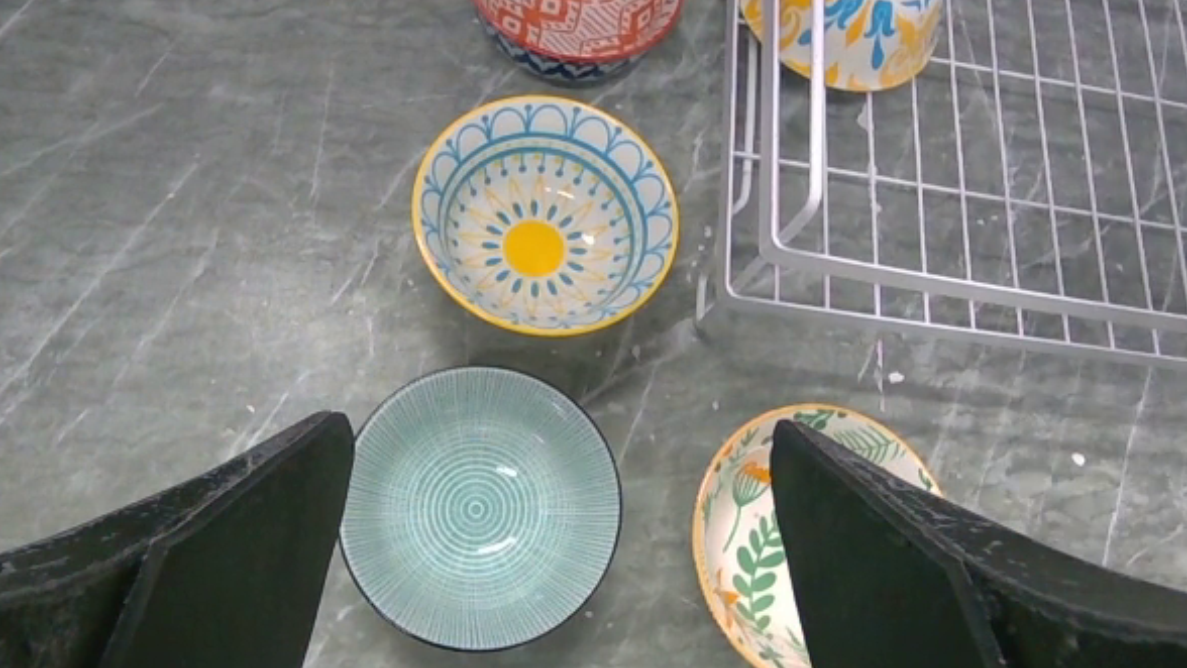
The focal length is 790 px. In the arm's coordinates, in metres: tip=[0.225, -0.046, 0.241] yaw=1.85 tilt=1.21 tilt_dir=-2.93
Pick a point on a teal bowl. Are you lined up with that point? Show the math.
Teal bowl: pixel (479, 531)
Going straight down, the gripper lands at: (485, 536)
Error right in the image ≈ -0.003 m
Error up in the image ≈ 0.002 m
Image right, in the arm's axes = (cos(yaw), sin(yaw)) = (cos(1.85), sin(1.85)) = (-0.276, 0.961)
Image up, in the arm's axes = (-sin(yaw), cos(yaw)) = (-0.961, -0.276)
Move = error right · image right + error up · image up = -0.003 · (-0.276, 0.961) + 0.002 · (-0.961, -0.276) = (-0.001, -0.003) m
New position = tip + move = (0.225, -0.046) + (-0.001, -0.003) = (0.224, -0.049) m
Length of the move = √((-0.001)² + (-0.003)²) = 0.003 m
Lined up (within 0.02 m)? 0.003 < 0.02, so yes
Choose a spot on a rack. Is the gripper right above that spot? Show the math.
Rack: pixel (923, 206)
Going straight down, the gripper lands at: (485, 536)
Error right in the image ≈ 0.251 m
Error up in the image ≈ 0.194 m
Image right, in the arm's axes = (cos(yaw), sin(yaw)) = (cos(1.85), sin(1.85)) = (-0.276, 0.961)
Image up, in the arm's axes = (-sin(yaw), cos(yaw)) = (-0.961, -0.276)
Move = error right · image right + error up · image up = 0.251 · (-0.276, 0.961) + 0.194 · (-0.961, -0.276) = (-0.256, 0.188) m
New position = tip + move = (0.225, -0.046) + (-0.256, 0.188) = (-0.031, 0.142) m
Length of the move = √((-0.256)² + 0.188²) = 0.318 m
Lined up (within 0.02 m)? 0.318 ≥ 0.02, so no
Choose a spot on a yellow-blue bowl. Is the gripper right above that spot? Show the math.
Yellow-blue bowl: pixel (542, 212)
Going straight down, the gripper lands at: (485, 536)
Error right in the image ≈ 0.023 m
Error up in the image ≈ 0.164 m
Image right, in the arm's axes = (cos(yaw), sin(yaw)) = (cos(1.85), sin(1.85)) = (-0.276, 0.961)
Image up, in the arm's axes = (-sin(yaw), cos(yaw)) = (-0.961, -0.276)
Move = error right · image right + error up · image up = 0.023 · (-0.276, 0.961) + 0.164 · (-0.961, -0.276) = (-0.164, -0.023) m
New position = tip + move = (0.225, -0.046) + (-0.164, -0.023) = (0.061, -0.069) m
Length of the move = √((-0.164)² + (-0.023)²) = 0.166 m
Lined up (within 0.02 m)? 0.166 ≥ 0.02, so no
